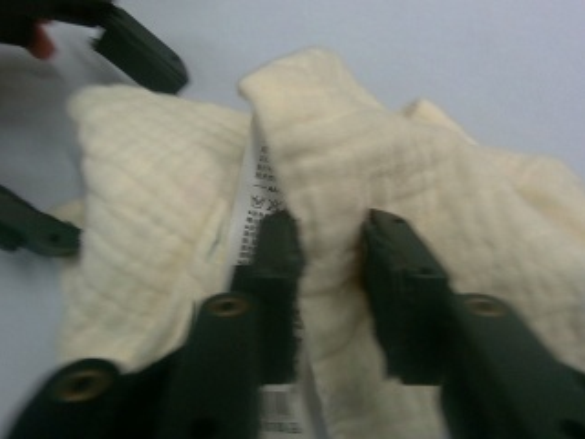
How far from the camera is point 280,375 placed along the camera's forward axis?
0.08 m

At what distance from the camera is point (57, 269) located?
5.99 inches

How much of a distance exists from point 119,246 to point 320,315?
0.06m

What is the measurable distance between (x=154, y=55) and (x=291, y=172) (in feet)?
0.34

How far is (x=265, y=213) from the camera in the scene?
11.6 cm

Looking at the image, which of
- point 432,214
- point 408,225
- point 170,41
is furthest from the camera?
point 170,41

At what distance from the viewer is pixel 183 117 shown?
0.15 metres

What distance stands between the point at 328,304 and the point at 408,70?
152 millimetres

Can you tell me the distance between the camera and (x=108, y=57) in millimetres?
176

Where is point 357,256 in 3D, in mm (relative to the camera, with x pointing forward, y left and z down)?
(109, -18, 10)

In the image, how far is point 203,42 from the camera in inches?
8.47

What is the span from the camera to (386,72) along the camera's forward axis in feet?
0.67

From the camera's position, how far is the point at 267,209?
0.383ft

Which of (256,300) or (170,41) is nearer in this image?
(256,300)

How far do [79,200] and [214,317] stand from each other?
0.13 m

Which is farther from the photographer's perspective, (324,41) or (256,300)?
(324,41)

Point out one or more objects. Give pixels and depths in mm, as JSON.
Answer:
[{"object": "cream cloth", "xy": [419, 183], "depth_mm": 123}]

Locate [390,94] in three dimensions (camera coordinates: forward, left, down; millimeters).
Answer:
(198, -49, -63)
